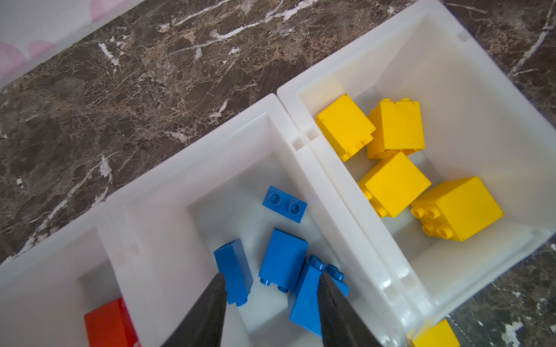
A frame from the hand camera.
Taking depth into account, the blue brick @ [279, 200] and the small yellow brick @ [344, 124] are 81 millimetres apart.
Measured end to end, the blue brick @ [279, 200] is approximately 31 millimetres.
